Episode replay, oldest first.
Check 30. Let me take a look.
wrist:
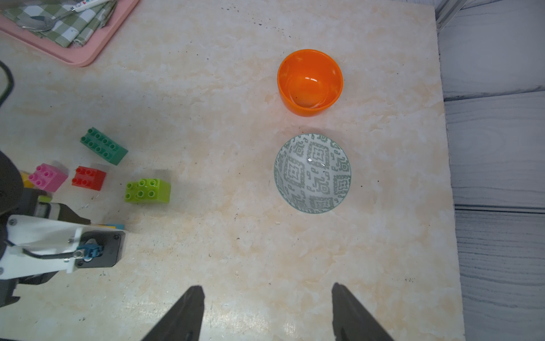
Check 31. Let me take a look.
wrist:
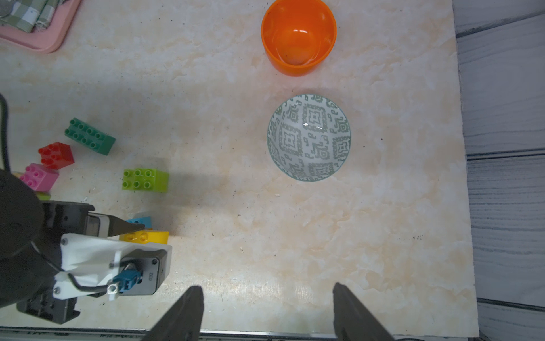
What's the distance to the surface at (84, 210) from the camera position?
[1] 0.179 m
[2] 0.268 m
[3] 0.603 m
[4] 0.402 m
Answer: 1
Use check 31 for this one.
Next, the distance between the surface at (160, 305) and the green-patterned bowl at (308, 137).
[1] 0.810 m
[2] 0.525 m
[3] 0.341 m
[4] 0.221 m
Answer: 3
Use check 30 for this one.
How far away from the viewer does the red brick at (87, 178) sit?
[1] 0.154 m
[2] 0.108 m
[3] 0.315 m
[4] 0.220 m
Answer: 3
